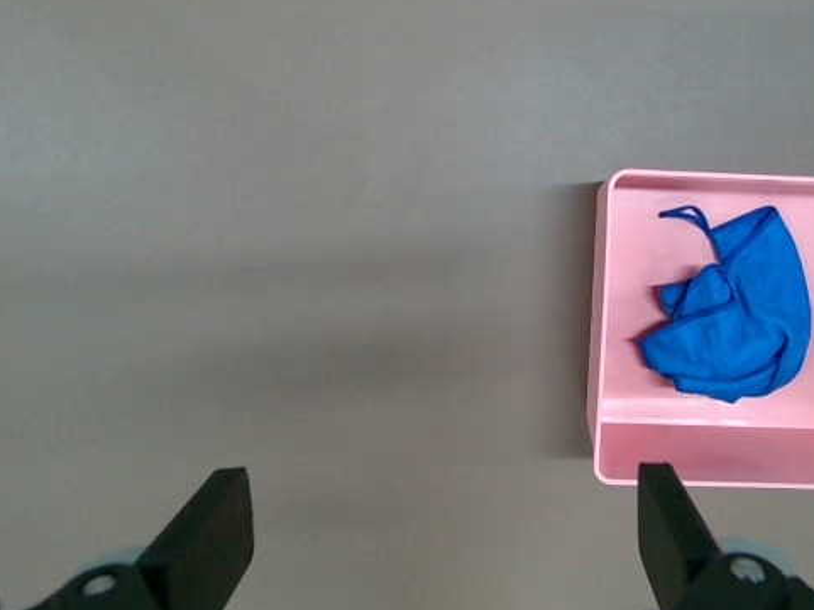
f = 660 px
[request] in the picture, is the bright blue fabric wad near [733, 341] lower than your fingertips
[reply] no
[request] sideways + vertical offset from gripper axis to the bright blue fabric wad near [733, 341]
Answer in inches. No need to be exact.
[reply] 9 inches right / 3 inches down
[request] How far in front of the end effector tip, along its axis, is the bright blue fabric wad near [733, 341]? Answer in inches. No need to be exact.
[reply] approximately 15 inches
